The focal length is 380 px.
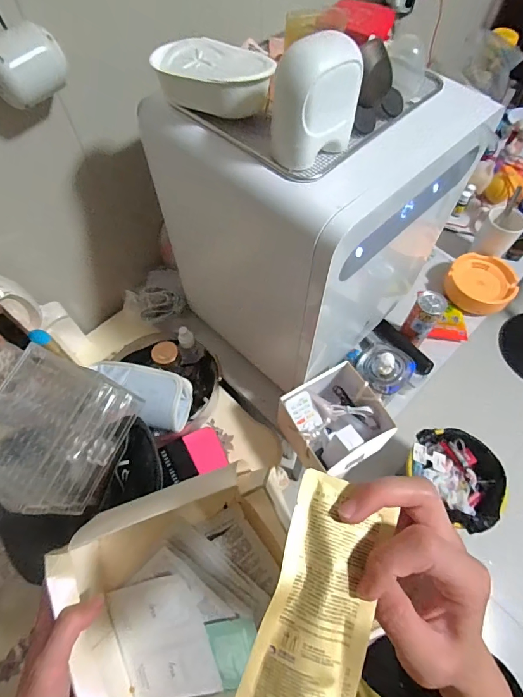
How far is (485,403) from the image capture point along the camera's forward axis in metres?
1.694

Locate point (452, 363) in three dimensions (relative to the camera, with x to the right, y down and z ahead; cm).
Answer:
(86.9, 6.8, 175.0)

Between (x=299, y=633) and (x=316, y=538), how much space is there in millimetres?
43

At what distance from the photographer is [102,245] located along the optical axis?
75.5 cm

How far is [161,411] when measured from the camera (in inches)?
24.28

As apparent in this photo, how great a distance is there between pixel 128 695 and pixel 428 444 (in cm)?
100.7

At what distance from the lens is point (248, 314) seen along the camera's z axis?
2.390 feet

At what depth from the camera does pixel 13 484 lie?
45.8cm

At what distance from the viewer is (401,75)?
0.435m

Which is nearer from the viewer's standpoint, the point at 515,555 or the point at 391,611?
the point at 391,611

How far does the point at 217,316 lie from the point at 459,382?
1425 mm

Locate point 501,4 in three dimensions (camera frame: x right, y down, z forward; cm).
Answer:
(72.9, -104.6, 116.6)

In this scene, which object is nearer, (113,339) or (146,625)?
(146,625)

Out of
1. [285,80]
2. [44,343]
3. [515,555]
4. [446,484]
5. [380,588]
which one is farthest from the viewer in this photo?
[515,555]

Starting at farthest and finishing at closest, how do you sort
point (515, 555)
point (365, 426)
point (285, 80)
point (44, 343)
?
point (515, 555) > point (365, 426) > point (44, 343) > point (285, 80)

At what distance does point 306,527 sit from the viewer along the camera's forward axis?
0.205 m

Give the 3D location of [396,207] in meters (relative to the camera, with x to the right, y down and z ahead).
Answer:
(0.145, -0.152, 0.412)

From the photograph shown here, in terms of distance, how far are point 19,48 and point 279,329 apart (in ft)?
1.667

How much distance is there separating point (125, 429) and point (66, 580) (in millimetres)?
280

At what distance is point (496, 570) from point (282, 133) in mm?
2010

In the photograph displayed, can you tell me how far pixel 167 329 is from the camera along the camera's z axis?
2.511 feet

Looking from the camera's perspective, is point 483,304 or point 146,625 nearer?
point 146,625

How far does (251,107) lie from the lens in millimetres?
398
